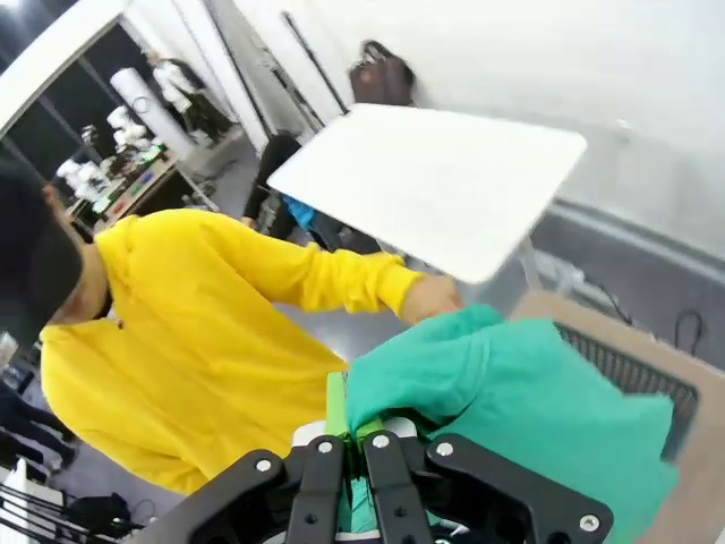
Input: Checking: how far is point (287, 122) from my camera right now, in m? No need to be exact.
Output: 3.47
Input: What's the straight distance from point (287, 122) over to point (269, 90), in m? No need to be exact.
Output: 0.37
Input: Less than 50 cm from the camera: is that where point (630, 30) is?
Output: No.
